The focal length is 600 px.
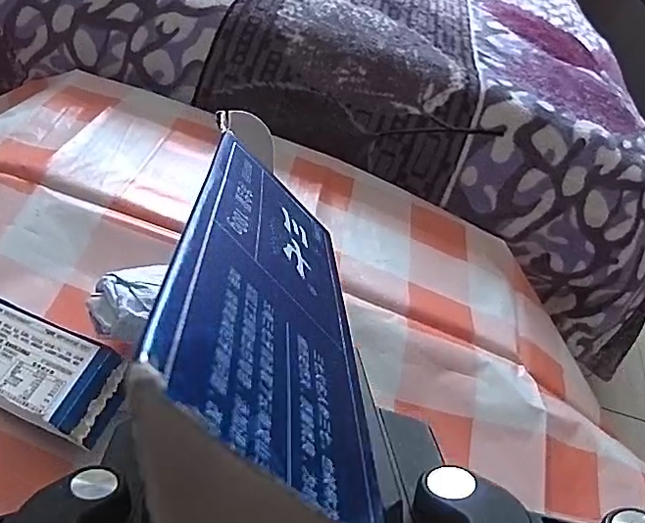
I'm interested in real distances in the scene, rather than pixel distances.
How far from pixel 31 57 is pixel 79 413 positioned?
0.446 metres

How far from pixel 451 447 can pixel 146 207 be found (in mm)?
268

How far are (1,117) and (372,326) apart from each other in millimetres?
349

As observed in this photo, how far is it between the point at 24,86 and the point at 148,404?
61.8cm

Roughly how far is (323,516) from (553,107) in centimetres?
61.6

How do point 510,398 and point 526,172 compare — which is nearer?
point 510,398

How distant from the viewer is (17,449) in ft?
0.921

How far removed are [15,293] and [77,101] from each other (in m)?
0.228

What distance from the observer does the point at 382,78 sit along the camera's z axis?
55.1cm

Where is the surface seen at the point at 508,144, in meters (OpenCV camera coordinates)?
(0.183, -0.112, 0.565)

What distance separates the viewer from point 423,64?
565mm

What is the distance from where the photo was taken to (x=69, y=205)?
1.305ft

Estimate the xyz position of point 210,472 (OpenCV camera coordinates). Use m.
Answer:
(-0.011, 0.022, 0.059)

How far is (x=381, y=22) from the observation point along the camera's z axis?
1.963 ft

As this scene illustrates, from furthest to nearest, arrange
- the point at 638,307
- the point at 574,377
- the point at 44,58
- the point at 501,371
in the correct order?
the point at 638,307 > the point at 44,58 > the point at 574,377 > the point at 501,371

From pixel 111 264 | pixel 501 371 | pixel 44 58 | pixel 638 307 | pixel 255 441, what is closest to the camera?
pixel 255 441

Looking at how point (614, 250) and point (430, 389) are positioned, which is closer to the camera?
point (430, 389)

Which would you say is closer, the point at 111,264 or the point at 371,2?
the point at 111,264

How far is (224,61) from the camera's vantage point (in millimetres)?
545

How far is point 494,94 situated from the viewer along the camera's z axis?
1.866 ft

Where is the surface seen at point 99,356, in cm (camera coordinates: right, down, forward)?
(-11.7, 5.2, 30.3)

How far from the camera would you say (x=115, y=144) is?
1.530ft

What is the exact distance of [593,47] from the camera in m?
0.850
